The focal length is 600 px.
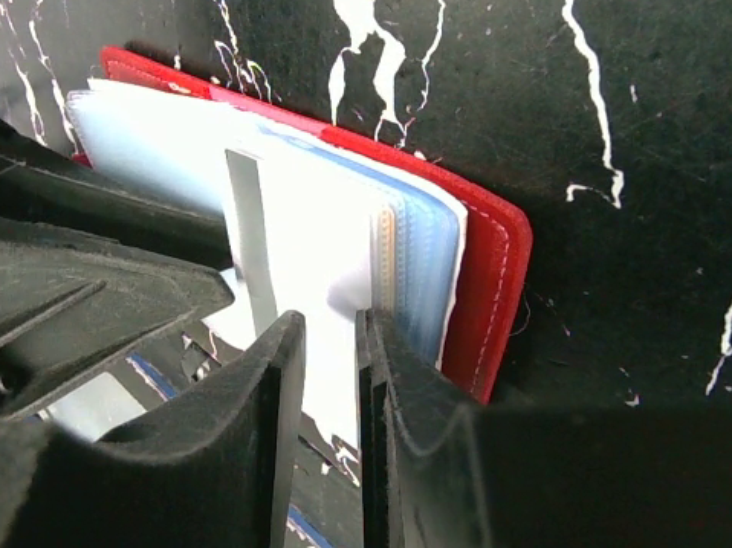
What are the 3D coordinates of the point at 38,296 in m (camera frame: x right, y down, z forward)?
(-0.091, 0.006, 0.167)

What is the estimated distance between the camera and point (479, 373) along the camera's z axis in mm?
147

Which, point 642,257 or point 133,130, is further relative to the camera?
point 133,130

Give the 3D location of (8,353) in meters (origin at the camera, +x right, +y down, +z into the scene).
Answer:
(-0.106, 0.024, 0.178)

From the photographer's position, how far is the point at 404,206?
0.128m

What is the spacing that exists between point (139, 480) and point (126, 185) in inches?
6.29

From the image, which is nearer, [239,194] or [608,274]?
[608,274]

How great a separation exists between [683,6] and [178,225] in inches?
5.70

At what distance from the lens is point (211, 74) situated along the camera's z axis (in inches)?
6.55

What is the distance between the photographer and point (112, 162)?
0.609ft

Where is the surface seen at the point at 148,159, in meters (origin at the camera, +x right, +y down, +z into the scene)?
(-0.064, -0.034, 0.177)

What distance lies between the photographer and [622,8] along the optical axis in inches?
3.47

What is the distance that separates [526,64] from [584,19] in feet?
0.042

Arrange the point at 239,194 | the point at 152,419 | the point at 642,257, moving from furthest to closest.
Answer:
the point at 239,194, the point at 642,257, the point at 152,419

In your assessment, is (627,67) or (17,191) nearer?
(627,67)

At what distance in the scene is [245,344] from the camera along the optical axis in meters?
0.208

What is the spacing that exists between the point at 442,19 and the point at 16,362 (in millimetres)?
157

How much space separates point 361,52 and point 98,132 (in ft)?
0.312

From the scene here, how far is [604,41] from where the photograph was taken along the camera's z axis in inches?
3.63

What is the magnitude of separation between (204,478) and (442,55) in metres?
0.090

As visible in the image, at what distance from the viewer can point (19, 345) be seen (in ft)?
0.579

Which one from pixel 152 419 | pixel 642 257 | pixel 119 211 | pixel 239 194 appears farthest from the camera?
pixel 119 211

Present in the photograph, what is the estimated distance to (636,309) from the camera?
0.112 m
